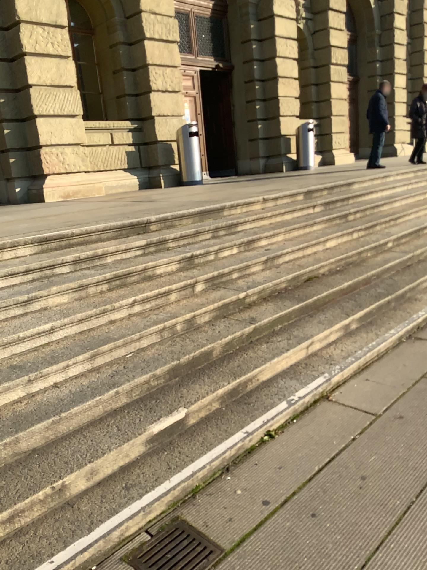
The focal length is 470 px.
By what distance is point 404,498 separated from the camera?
7.00ft

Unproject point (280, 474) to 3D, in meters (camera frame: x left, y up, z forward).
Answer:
(-0.34, -0.99, 2.38)

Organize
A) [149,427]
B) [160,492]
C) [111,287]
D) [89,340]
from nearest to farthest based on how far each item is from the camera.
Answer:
[160,492], [149,427], [89,340], [111,287]

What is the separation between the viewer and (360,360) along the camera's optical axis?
3363 mm

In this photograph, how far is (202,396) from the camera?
279cm

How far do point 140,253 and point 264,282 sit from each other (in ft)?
3.71

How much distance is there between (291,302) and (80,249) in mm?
1840

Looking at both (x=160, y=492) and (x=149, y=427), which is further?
(x=149, y=427)

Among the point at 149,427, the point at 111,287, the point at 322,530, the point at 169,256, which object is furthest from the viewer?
the point at 169,256

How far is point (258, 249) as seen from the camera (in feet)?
15.7

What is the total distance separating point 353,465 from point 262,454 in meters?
0.48

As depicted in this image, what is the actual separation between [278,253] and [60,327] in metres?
2.44

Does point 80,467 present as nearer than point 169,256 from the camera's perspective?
Yes

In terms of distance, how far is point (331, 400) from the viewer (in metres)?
3.04

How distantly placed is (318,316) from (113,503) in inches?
90.5

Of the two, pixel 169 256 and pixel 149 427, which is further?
pixel 169 256

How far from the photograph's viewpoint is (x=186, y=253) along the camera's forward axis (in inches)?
171

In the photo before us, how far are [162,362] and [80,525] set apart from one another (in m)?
1.15

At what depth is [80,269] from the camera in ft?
12.1

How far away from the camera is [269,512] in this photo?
2.13 metres

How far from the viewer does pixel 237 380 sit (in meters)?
2.97

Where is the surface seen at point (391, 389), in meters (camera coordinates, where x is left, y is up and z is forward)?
(-1.20, -0.74, 3.13)

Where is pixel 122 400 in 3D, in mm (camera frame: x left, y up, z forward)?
(513, -694, 2666)
